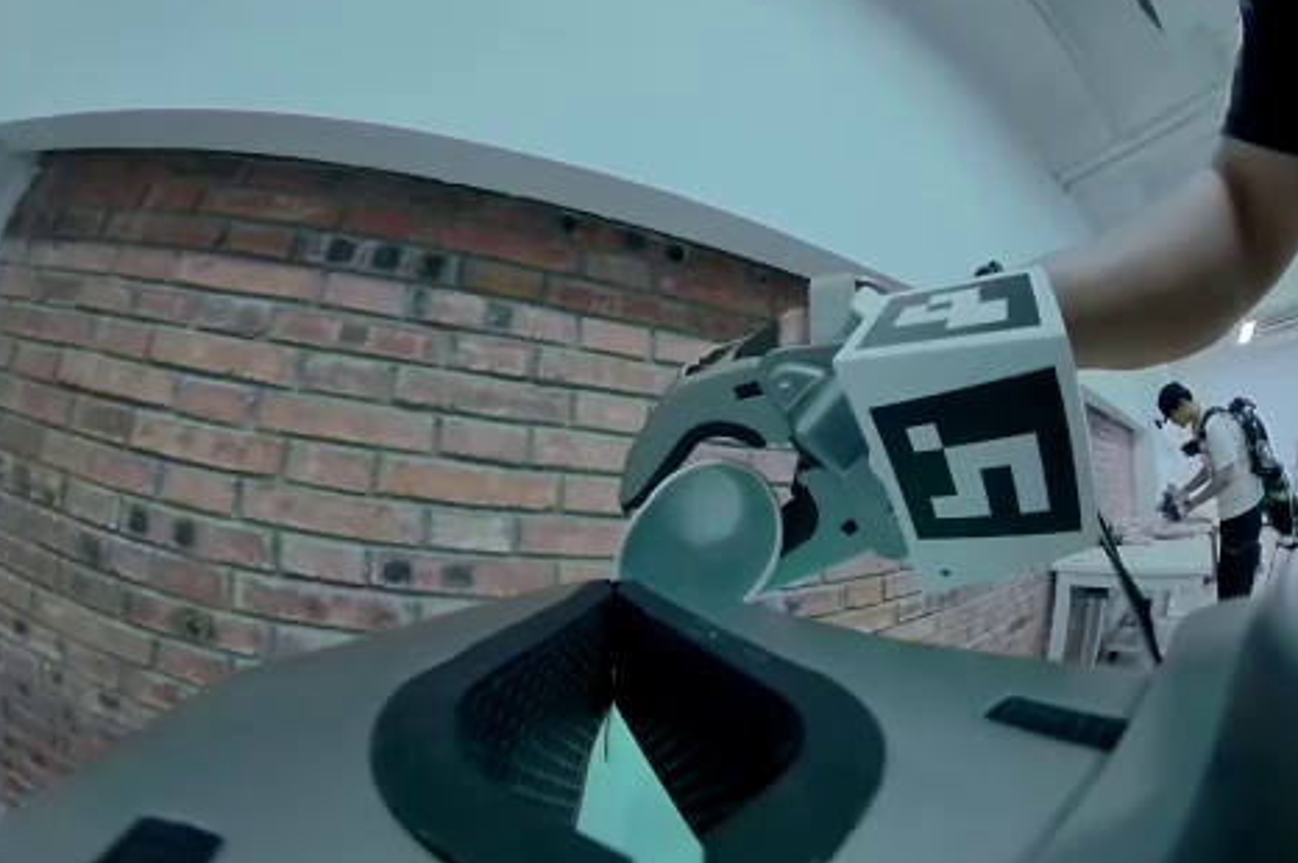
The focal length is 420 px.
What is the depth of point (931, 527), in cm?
11.0
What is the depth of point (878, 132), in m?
0.793
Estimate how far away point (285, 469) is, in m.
0.443
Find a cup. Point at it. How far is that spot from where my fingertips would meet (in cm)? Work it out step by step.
Where the fingertips would meet: pixel (641, 574), depth ≈ 11.0 cm
Cup: pixel (697, 530), depth ≈ 18.1 cm
Ahead = object depth − fingertip depth = 18.1 − 11.0 = 7.1 cm
Right of the fingertips ≈ 3.0 cm
Down from the fingertips ≈ 1.4 cm
Total distance = √(ahead² + right² + down²) = √(7.1² + 3.0² + 1.4²) = 7.8 cm
